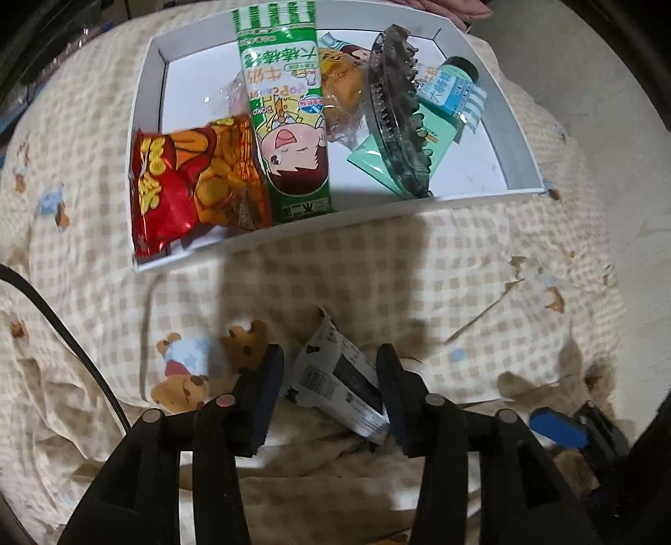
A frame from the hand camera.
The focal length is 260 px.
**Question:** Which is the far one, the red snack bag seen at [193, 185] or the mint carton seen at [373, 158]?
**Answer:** The mint carton

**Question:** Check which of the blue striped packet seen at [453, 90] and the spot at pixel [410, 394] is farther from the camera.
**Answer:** The blue striped packet seen at [453, 90]

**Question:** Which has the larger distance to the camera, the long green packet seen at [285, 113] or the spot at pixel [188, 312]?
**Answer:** The spot at pixel [188, 312]

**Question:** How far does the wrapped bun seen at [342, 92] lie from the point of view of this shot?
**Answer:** 4.4 inches

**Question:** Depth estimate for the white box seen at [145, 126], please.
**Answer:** 4.3 inches

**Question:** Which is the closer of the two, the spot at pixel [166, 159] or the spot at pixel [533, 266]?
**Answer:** The spot at pixel [166, 159]

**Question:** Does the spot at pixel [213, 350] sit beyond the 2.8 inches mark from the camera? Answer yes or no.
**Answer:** Yes

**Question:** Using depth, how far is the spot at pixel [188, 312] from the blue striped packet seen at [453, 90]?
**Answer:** 8.6 inches

